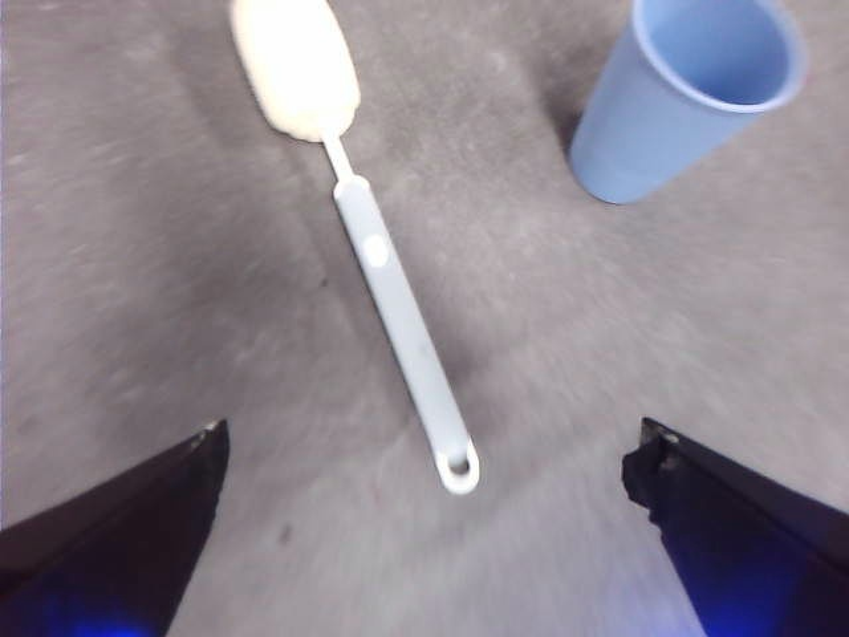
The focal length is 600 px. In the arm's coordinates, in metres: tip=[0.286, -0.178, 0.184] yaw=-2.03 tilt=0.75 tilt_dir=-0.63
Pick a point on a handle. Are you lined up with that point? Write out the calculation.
Handle: pixel (455, 454)
Spot straight below the gripper: (378, 520)
Error right in the picture ≈ 0.036 m
Error up in the picture ≈ 0.031 m
Picture right, in the arm's axes = (cos(yaw), sin(yaw)) = (cos(-2.03), sin(-2.03)) = (-0.443, -0.896)
Picture up, in the arm's axes = (-sin(yaw), cos(yaw)) = (0.896, -0.443)
Move = error right · picture right + error up · picture up = 0.036 · (-0.443, -0.896) + 0.031 · (0.896, -0.443) = (0.012, -0.046) m
Goal = tip + move = (0.286, -0.178) + (0.012, -0.046) = (0.298, -0.224) m
Distance to move = √(0.012² + (-0.046)²) = 0.048 m
Lined up (within 0.02 m)? 0.048 ≥ 0.02, so no
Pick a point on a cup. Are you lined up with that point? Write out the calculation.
Cup: pixel (697, 67)
Spot straight below the gripper: (378, 520)
Error right in the picture ≈ 0.152 m
Error up in the picture ≈ 0.221 m
Picture right, in the arm's axes = (cos(yaw), sin(yaw)) = (cos(-2.03), sin(-2.03)) = (-0.443, -0.896)
Picture up, in the arm's axes = (-sin(yaw), cos(yaw)) = (0.896, -0.443)
Move = error right · picture right + error up · picture up = 0.152 · (-0.443, -0.896) + 0.221 · (0.896, -0.443) = (0.131, -0.234) m
Goal = tip + move = (0.286, -0.178) + (0.131, -0.234) = (0.417, -0.412) m
Distance to move = √(0.131² + (-0.234)²) = 0.268 m
Lined up (within 0.02 m)? 0.268 ≥ 0.02, so no
